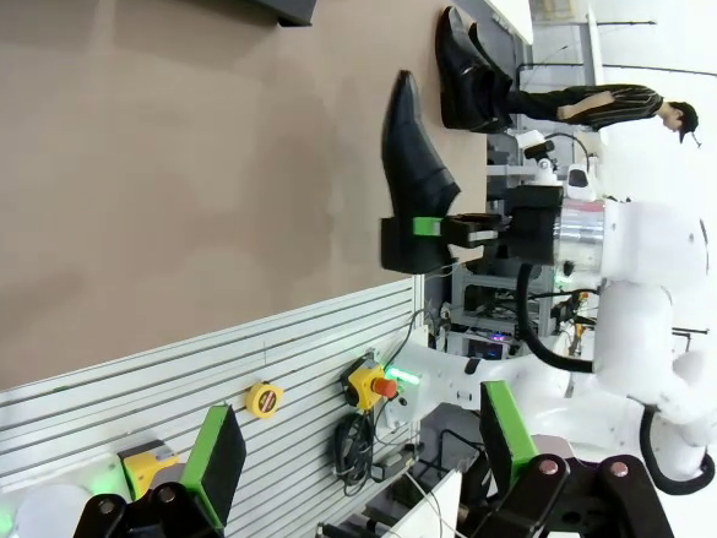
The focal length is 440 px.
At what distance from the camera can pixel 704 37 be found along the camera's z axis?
2.830 metres

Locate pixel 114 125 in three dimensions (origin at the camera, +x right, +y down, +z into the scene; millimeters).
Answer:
(-228, -136, 362)

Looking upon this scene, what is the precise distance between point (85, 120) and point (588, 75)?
422.4cm

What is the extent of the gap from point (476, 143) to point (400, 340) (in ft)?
1.657

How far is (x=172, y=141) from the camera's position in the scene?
41.7 centimetres

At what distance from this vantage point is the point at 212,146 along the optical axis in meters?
0.457

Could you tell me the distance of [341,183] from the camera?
637mm

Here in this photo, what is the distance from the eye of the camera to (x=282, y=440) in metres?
0.790

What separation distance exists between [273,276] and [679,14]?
15.252ft

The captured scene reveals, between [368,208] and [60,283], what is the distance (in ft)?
1.528

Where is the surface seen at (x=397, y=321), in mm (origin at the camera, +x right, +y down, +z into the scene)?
(93, 125, 1054)

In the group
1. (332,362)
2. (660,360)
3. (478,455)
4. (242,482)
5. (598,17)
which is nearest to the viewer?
(660,360)

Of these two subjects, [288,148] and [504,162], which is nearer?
[288,148]

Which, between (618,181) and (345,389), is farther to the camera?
(618,181)

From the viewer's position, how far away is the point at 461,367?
949mm

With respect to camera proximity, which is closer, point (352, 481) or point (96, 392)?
point (96, 392)

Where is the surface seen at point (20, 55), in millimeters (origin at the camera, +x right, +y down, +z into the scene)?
(-290, -186, 272)

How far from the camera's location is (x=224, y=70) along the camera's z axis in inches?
17.84

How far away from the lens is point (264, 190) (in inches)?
20.61

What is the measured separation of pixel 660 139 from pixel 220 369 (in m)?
4.048

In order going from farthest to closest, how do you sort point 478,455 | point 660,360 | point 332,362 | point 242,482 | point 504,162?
point 478,455, point 504,162, point 332,362, point 242,482, point 660,360

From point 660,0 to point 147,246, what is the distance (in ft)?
15.823

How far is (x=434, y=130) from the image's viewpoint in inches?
33.04
